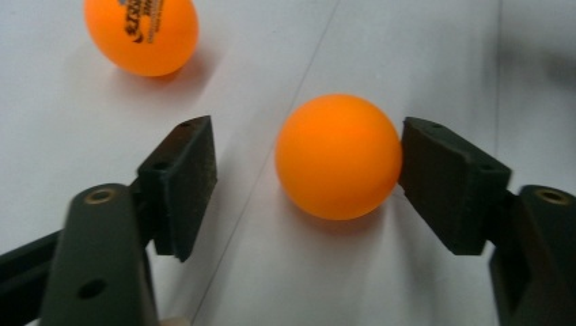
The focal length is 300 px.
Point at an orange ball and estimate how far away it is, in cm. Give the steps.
Position in the image: (338, 148)
Edge pixels: (276, 156), (401, 156)
Apparent size = 401 - 276 = 125 px
True size ≈ 3.6 cm
Distance = focal length · true size / apparent size = 300 · 3.6 / 125 = 8.6 cm
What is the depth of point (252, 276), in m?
0.096
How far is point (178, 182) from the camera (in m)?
0.070
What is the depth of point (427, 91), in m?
0.144
